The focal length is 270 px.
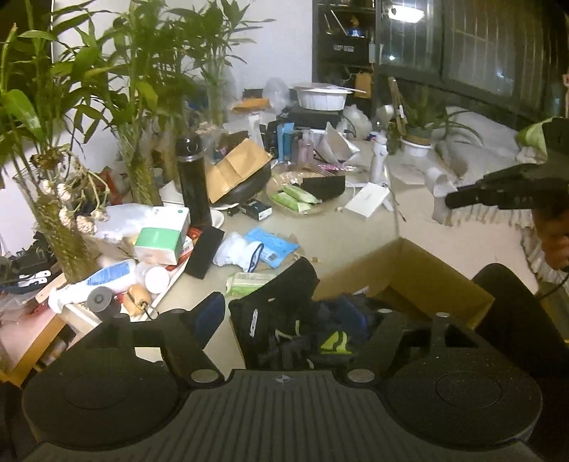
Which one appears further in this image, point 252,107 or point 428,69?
point 428,69

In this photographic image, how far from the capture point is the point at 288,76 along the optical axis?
1345 mm

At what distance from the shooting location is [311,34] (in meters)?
1.143

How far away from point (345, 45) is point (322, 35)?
0.139m

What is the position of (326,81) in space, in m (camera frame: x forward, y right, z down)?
(1.333, 0.262, -0.903)

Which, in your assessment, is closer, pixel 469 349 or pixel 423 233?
pixel 469 349

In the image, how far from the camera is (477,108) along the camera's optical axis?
152.8cm

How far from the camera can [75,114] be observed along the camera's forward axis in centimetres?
45.9

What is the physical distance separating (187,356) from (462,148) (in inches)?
74.37

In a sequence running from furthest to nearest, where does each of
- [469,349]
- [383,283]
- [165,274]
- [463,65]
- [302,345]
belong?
1. [463,65]
2. [165,274]
3. [383,283]
4. [302,345]
5. [469,349]

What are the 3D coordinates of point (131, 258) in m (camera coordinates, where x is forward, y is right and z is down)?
(0.471, -0.307, 0.047)

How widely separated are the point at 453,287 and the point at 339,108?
91.2cm

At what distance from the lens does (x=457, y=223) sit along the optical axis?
4.316 ft

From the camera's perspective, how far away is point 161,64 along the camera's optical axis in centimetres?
53.5

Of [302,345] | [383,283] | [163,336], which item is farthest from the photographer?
[383,283]

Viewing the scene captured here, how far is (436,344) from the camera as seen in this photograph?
0.214 ft

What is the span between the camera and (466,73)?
1.469 metres

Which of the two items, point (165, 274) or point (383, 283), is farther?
point (165, 274)

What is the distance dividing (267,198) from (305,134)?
0.317m

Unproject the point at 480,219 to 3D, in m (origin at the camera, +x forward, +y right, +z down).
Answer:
(1.259, 1.194, -0.099)

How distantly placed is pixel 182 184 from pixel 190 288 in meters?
0.233

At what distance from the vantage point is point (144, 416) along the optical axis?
0.131 feet

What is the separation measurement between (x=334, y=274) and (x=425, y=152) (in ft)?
5.501
